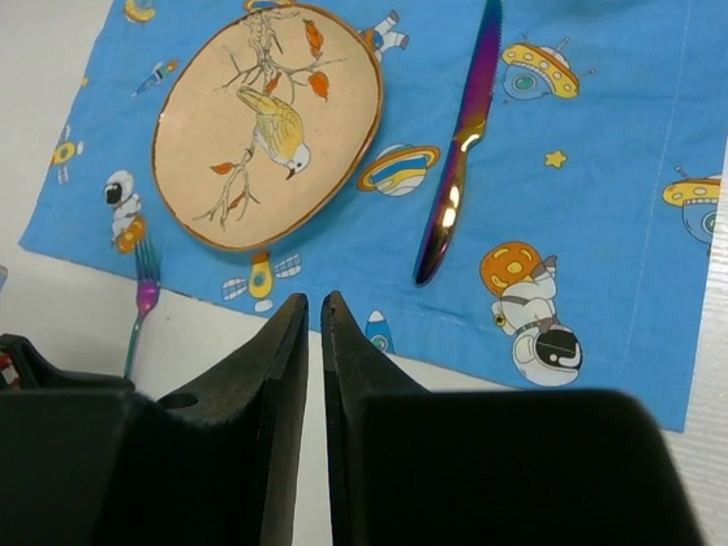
gripper pushed 8 inches where it points... still short of the cloth at <572, 275>? (Y/N)
N
How far does the hand need to go straight ahead to be even with the fork at <146, 258>? Tell me briefly.
Approx. 7.1 inches.
Distance-wise, which is closer to the fingertips: the knife at <477, 99> or the plate at <268, 123>? Answer in a sentence.
The knife — that one's closer.
left or right of the gripper, the cloth at <572, 275>? Tell me briefly.
Right, no doubt.
hmm, the fork at <146, 258>... left of my hand or right? Tell me briefly.
Going by the photo, left.
